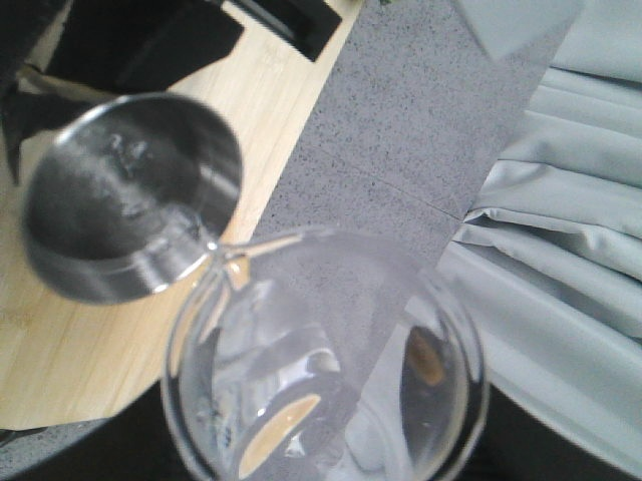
| range pixel x=575, y=287 to pixel x=118, y=274 (millimetres) | 488 |
| pixel x=472, y=292 depth from viewpoint (millimetres) | 588 |
| depth difference (pixel x=238, y=236 farther than pixel x=235, y=381) (millimetres) | 231 |
| camera range to pixel x=575, y=287 (millimetres) | 511 |
